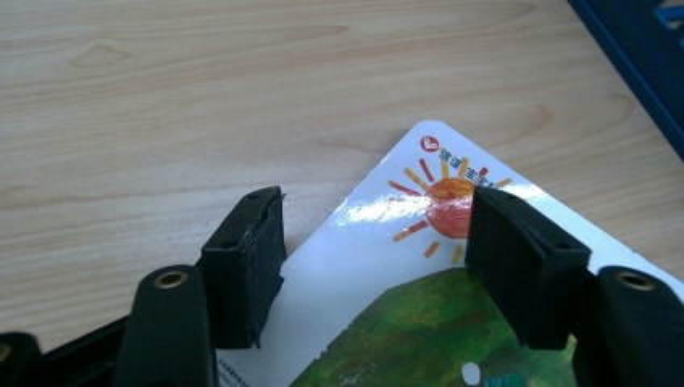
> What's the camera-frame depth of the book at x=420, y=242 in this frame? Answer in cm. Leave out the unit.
9.7
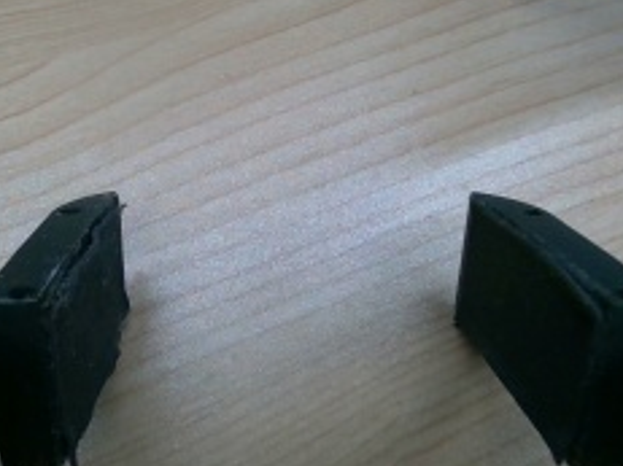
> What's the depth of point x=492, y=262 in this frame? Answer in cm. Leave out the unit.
8.2
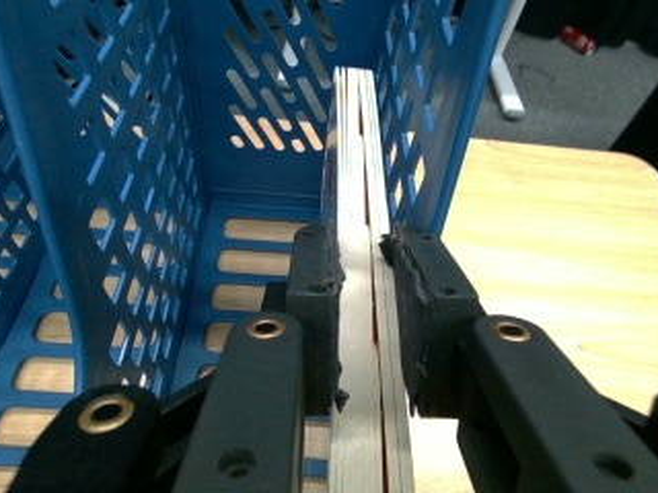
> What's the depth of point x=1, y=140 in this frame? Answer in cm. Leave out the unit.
20.1
